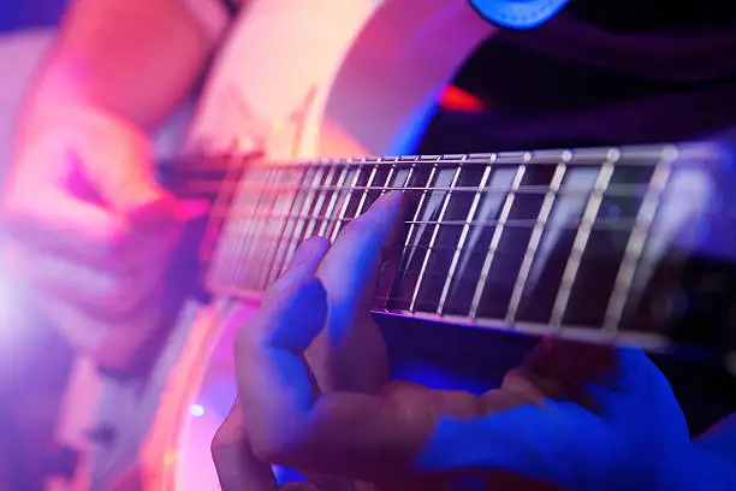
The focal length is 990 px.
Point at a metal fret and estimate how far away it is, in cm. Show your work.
Location: (639, 241)
Opposite edges: (607, 332), (670, 147)
Apparent size = √((670 - 607)² + (332 - 147)²) = 195 px
True size ≈ 4.6 cm
Distance from the camera = focal length · true size / apparent size = 990 · 4.6 / 195 = 23.4 cm
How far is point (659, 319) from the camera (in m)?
0.227
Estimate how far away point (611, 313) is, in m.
0.234
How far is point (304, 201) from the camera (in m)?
0.343
